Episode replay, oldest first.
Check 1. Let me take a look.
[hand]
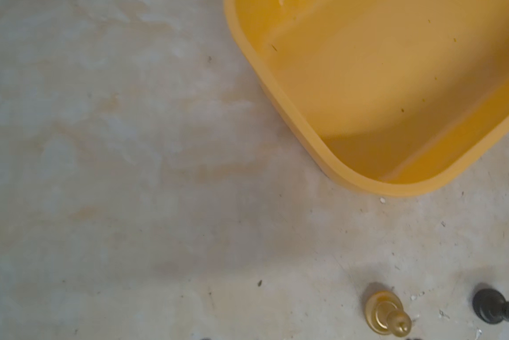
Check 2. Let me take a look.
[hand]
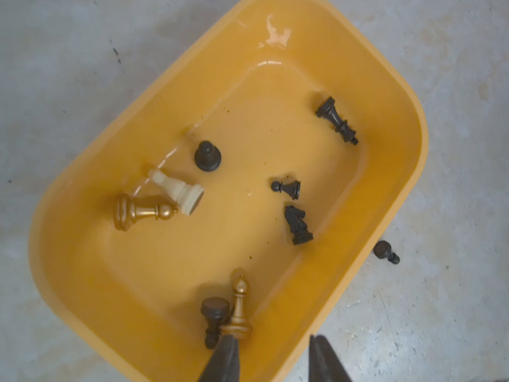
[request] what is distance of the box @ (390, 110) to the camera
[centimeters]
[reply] approx. 21.0 centimeters
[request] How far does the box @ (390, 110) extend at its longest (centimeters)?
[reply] approx. 24.3 centimeters
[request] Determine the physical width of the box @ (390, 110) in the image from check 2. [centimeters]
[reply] approx. 16.4 centimeters
